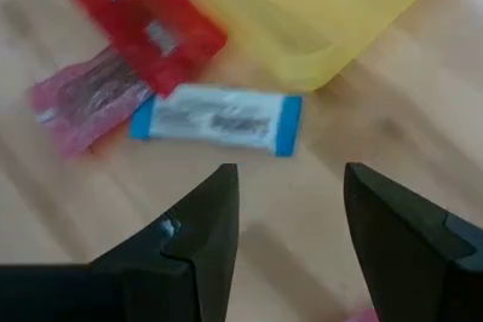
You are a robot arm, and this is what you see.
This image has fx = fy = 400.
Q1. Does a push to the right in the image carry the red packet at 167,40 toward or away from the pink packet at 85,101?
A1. away from

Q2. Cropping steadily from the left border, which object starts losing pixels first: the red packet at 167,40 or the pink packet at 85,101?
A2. the pink packet

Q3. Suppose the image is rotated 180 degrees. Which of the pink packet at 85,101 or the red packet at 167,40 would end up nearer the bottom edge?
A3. the red packet

